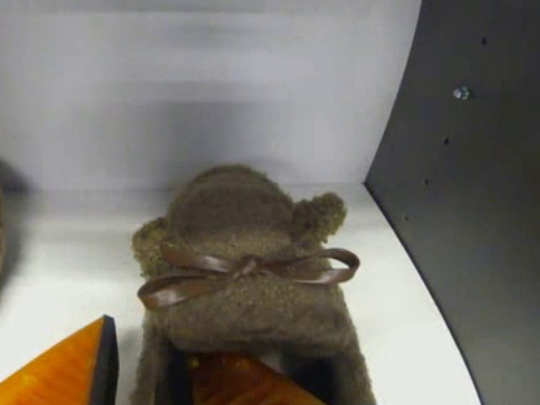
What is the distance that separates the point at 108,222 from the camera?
0.24 metres

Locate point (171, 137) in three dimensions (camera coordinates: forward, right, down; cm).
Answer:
(23.5, -5.6, -4.2)

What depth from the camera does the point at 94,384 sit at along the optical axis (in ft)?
0.32

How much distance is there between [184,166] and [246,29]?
0.10m

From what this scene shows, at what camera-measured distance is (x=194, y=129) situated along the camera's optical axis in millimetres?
235

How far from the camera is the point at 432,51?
0.701 feet

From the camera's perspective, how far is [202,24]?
0.626 feet

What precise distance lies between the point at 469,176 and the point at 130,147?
18.7cm

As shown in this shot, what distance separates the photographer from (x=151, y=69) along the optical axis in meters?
0.20

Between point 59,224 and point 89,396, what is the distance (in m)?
0.17

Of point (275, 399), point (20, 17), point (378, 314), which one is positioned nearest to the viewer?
point (275, 399)

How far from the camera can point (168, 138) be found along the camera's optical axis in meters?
0.24

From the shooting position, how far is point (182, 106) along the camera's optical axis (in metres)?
0.22

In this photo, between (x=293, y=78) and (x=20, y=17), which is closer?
(x=20, y=17)

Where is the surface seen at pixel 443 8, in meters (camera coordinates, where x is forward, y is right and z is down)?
(0.195, 0.102, -0.110)

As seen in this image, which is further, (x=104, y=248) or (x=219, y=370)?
(x=104, y=248)

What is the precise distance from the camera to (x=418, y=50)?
0.23 m

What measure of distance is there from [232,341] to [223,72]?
157 millimetres

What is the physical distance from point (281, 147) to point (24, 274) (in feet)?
0.57

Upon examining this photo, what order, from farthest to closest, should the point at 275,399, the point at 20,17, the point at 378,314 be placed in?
1. the point at 378,314
2. the point at 20,17
3. the point at 275,399

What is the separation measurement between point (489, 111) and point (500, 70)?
0.072ft

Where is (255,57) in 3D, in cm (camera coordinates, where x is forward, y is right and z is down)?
(21.2, -0.5, -8.5)
